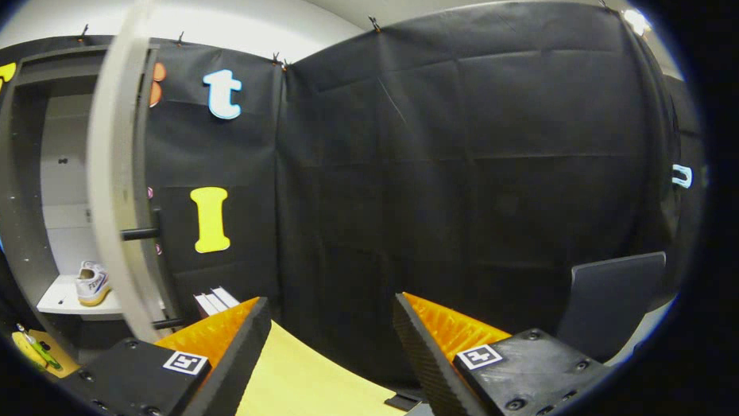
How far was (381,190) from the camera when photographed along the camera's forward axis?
0.878 m

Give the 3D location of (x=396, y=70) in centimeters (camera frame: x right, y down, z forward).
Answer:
(11.0, -52.3, 76.1)

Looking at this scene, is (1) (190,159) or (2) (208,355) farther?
(1) (190,159)

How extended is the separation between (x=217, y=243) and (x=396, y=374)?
99.5 centimetres

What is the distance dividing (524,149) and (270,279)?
3.947 feet

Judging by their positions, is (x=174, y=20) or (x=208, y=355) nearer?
(x=208, y=355)

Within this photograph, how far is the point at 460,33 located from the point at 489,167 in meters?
0.490

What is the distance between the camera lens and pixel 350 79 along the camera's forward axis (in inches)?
35.11

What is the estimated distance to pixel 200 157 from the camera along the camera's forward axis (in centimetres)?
87.2

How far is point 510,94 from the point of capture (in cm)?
57.8

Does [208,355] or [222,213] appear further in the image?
[222,213]

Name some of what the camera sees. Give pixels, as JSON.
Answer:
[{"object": "dark bar handle", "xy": [141, 233]}, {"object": "light wooden tabletop", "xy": [302, 388]}, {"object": "tan sole", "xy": [92, 282]}, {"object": "shoe cabinet", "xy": [25, 154]}, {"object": "white shelf", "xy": [59, 300]}, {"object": "dark grey panel", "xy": [610, 298]}]

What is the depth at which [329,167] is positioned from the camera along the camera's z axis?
101.0cm

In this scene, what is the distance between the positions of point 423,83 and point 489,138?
28.6 cm

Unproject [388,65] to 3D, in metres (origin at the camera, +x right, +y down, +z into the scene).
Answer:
(0.086, -0.556, 0.773)

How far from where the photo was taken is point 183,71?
736 millimetres

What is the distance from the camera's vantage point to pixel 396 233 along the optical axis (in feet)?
2.818

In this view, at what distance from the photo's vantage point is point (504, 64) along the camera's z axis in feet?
1.833
